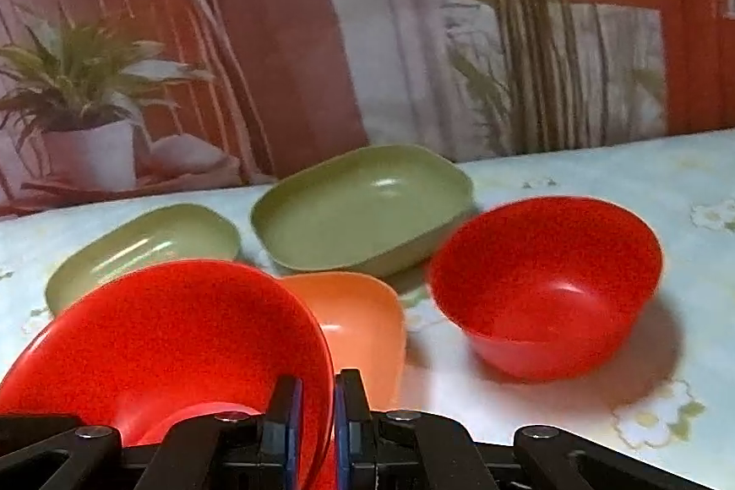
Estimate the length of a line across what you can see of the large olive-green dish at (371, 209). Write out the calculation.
Physical span ≈ 14.6 cm
Opposite edges: (269, 254), (465, 174)
Span in pixels = √((465 − 269)² + (254 − 174)²) = 212 px
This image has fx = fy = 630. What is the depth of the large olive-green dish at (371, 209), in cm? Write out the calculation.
Distance = focal length × physical span / span in pixels = 630 × 14.6 / 212 = 43.4 cm
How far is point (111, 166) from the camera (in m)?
0.713
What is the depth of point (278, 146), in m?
0.644
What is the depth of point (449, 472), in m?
0.080
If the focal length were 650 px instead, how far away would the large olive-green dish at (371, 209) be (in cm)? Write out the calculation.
Distance = focal length × physical span / span in pixels = 650 × 14.6 / 212 = 44.8 cm
